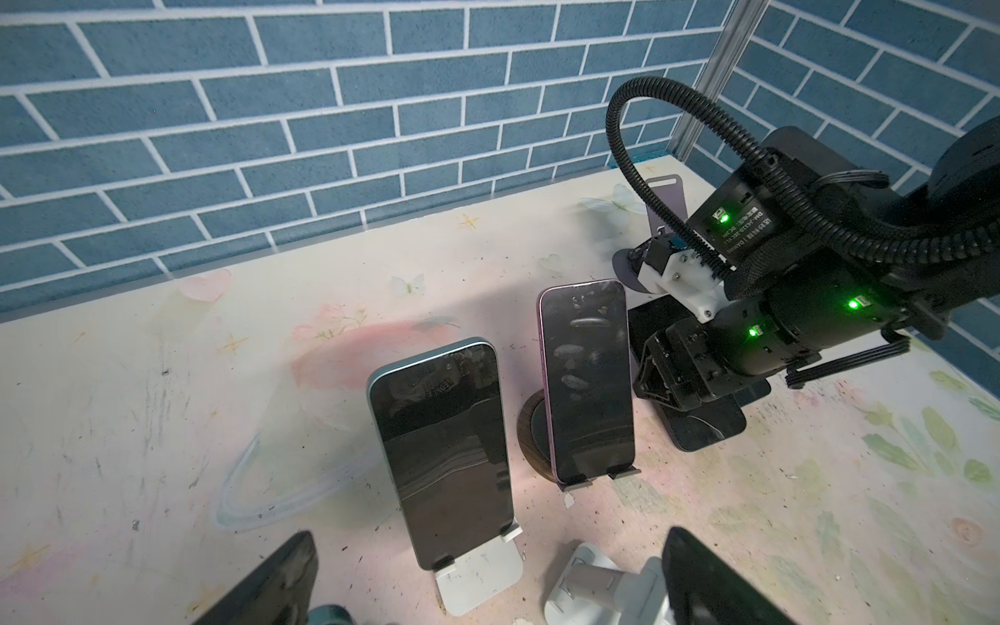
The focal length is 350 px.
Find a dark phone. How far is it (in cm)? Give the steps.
Location: (581, 311)
Edge pixels: (580, 283), (594, 477)
Size in pixels = √((594 − 580)² + (477 − 283)²) = 195 px
True size ≈ 14.4 cm
Depth = focal length × true size ÷ size in pixels = 350 × 14.4 ÷ 195 = 25.8 cm
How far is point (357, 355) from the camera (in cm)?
36.8
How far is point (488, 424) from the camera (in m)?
0.207
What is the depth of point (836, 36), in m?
0.484
